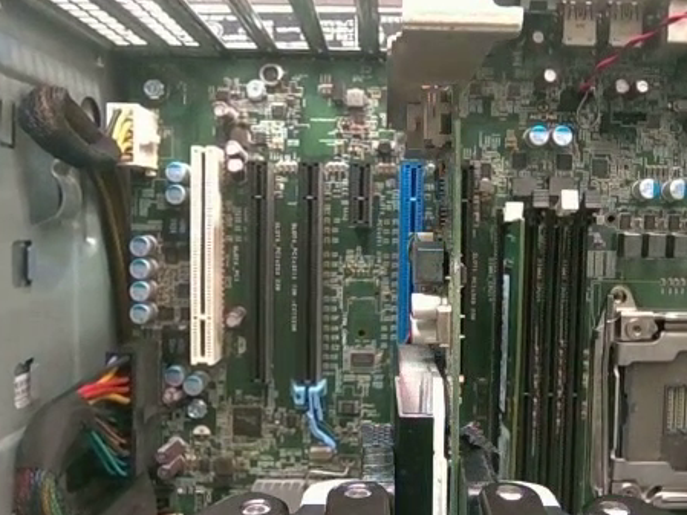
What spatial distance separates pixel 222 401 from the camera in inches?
10.06

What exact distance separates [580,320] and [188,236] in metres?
0.164

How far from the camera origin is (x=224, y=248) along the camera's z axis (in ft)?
0.825

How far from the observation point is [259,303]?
25.0 centimetres

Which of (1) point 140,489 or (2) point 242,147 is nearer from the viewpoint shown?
(1) point 140,489

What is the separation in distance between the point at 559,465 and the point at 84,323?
197 mm

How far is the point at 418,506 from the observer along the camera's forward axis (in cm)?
11.6

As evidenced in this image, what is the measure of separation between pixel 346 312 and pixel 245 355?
1.79 inches

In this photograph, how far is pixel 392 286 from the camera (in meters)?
0.249

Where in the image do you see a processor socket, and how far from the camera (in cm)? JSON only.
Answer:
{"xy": [678, 413], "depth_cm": 24.1}

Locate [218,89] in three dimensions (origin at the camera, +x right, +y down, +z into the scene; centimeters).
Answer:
(-5.1, -6.9, 25.0)

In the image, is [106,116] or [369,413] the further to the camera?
[369,413]

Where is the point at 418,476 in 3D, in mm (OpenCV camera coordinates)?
(15, 43, 117)

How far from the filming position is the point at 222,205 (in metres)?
0.249

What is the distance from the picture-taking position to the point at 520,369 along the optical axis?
0.242 m

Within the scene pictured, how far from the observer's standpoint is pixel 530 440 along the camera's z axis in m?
0.243

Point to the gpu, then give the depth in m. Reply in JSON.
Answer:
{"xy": [418, 456], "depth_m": 0.118}

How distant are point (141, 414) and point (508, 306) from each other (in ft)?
0.482
